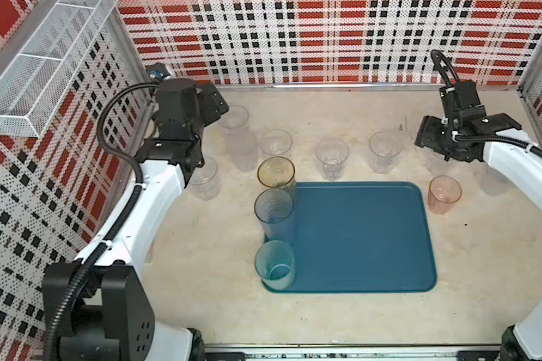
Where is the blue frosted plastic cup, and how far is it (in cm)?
(274, 206), 89.3 cm
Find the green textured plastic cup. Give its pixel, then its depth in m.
(275, 262), 0.871 m
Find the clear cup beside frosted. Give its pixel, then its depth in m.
(276, 141), 1.065 m
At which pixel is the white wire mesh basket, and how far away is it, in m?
(24, 101), 0.694 m
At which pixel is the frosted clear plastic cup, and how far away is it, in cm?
(241, 144), 99.2 cm
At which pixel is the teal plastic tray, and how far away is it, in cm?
(380, 239), 91.6 cm
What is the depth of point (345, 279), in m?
0.861
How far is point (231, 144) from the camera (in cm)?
99.0
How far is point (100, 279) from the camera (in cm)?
44.2
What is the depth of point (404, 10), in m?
1.081
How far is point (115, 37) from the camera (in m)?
1.077
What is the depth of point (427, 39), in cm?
116.2
